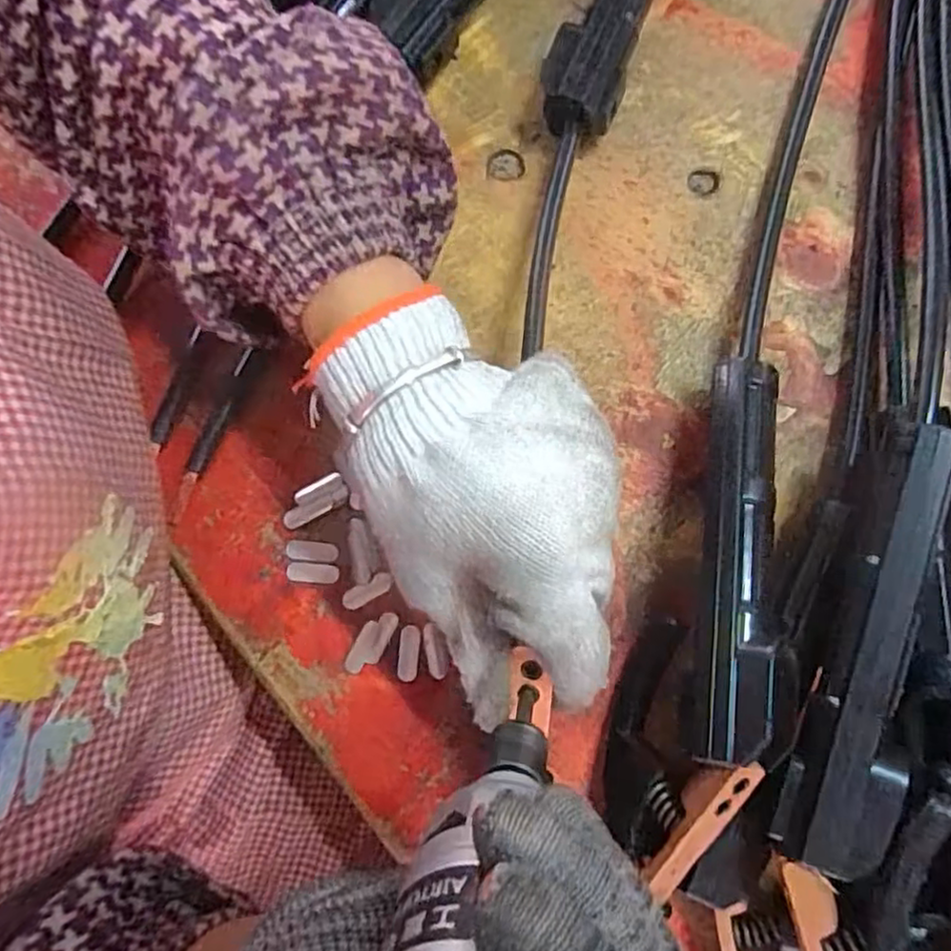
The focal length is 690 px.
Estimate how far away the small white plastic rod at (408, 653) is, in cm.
29.1
